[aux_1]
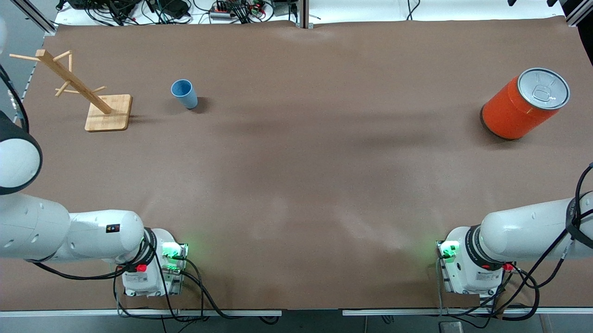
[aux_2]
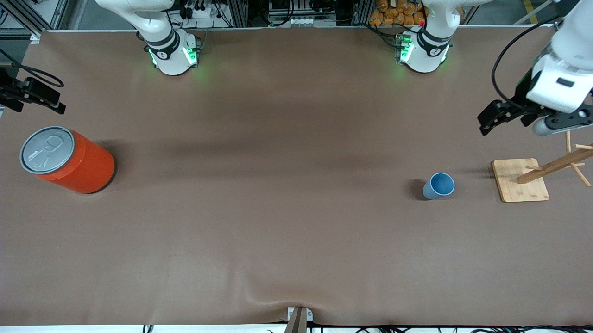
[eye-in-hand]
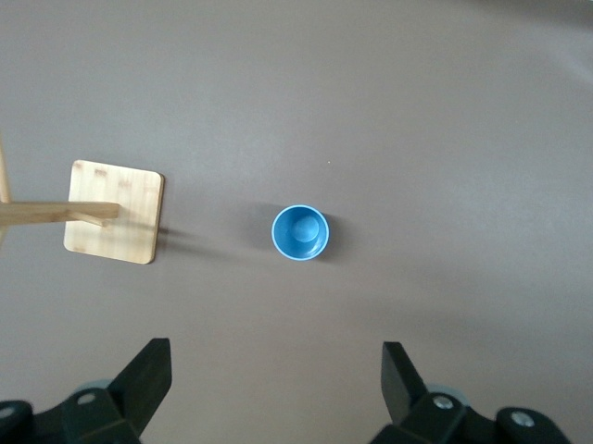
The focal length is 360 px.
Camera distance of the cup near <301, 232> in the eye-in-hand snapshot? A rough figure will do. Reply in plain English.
It's about 24 inches away.
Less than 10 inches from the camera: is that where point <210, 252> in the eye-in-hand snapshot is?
no
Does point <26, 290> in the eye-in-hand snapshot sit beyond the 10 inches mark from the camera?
yes
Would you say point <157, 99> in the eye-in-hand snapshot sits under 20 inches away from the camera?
no
